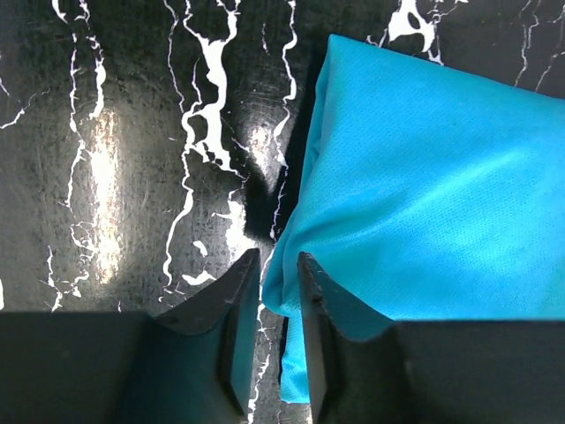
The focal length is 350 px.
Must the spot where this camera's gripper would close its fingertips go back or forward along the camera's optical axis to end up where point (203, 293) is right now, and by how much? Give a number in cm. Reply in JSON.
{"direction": "back", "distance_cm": 5.5}

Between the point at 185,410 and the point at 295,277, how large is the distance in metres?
0.110

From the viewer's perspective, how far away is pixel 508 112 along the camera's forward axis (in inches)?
6.24

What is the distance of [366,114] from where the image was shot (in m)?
0.151

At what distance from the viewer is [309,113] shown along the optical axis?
0.597 ft

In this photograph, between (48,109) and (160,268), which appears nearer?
(48,109)

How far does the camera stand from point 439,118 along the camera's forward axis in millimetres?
154

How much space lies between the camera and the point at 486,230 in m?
0.173

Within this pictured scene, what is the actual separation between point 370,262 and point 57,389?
0.147 m

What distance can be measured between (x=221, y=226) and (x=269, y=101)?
2.89 inches

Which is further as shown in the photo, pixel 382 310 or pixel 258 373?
pixel 258 373

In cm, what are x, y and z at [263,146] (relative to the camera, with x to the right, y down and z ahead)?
(-1.1, -3.7, 18.3)

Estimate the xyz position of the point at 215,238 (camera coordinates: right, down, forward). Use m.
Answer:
(-0.039, 0.013, 0.198)

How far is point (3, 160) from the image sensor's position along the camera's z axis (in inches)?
6.25

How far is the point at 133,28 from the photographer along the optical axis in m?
0.150

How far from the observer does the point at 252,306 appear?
0.105m

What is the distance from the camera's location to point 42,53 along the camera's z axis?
14.7 centimetres

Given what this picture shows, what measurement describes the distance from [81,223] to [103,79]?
0.243 ft

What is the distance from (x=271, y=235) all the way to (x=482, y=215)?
0.112m

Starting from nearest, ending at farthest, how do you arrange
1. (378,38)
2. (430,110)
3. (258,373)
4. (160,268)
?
1. (430,110)
2. (378,38)
3. (160,268)
4. (258,373)

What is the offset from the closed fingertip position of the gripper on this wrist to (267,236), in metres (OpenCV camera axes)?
(-0.008, -0.007, 0.055)

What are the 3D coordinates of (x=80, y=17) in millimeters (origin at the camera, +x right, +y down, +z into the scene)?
(-86, -84, 145)

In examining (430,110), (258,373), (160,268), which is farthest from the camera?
(258,373)

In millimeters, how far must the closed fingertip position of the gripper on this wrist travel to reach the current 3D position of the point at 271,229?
55

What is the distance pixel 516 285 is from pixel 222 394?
0.184 m

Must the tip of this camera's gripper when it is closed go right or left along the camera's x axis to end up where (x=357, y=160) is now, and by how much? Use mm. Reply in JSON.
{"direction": "right", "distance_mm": 34}

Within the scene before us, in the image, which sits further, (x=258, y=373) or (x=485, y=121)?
(x=258, y=373)
